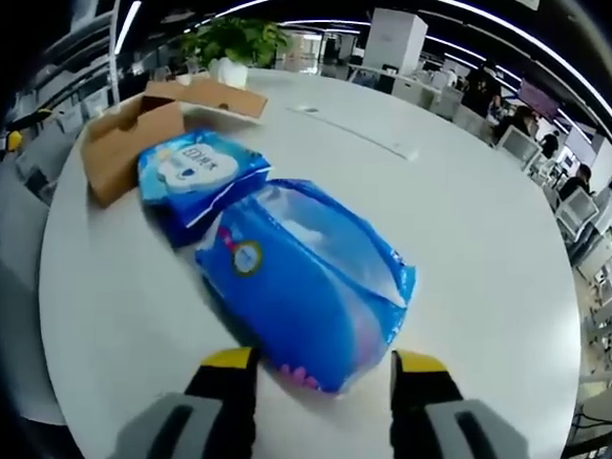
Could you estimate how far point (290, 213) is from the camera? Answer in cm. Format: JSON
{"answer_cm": 12.4}
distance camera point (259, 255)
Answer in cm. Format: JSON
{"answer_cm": 11.1}
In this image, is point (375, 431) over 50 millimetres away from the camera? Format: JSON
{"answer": true}
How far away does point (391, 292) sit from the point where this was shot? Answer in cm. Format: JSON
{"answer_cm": 9.7}
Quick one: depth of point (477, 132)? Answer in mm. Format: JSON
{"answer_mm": 1770}
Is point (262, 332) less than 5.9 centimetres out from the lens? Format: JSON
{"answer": false}
